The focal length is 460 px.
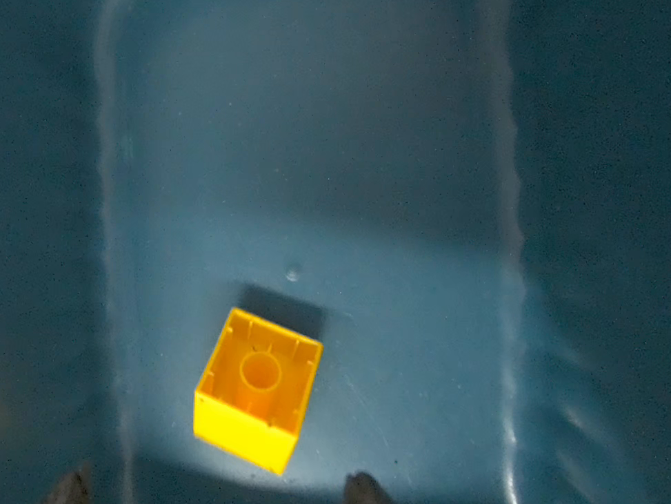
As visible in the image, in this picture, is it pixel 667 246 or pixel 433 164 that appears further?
pixel 433 164

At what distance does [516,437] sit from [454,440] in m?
0.018

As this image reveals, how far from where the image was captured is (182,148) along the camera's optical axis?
155 mm

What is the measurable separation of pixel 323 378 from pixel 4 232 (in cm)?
11.0

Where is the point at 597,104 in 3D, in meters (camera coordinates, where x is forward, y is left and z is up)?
(0.130, -0.059, 0.033)

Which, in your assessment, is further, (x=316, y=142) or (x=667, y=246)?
(x=316, y=142)

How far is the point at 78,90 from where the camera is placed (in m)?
0.140

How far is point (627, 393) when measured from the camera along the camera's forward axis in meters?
0.130

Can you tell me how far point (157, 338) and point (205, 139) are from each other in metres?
0.069

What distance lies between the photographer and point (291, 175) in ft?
0.522

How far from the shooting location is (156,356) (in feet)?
0.526

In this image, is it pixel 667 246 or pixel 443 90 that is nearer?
pixel 667 246

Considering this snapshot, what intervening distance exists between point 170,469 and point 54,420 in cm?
5.2

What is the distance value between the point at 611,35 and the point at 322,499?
14.9 cm

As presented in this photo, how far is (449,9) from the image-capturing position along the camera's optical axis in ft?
0.512

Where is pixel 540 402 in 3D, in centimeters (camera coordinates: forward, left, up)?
(16.3, -5.7, -4.1)

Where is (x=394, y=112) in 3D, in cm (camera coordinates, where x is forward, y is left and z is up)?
(15.9, -1.7, 4.3)

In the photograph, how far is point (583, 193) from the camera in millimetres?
138

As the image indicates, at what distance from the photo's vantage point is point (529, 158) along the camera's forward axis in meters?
0.156

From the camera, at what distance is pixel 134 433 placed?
161 millimetres

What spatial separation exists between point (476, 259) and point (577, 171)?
3.7cm
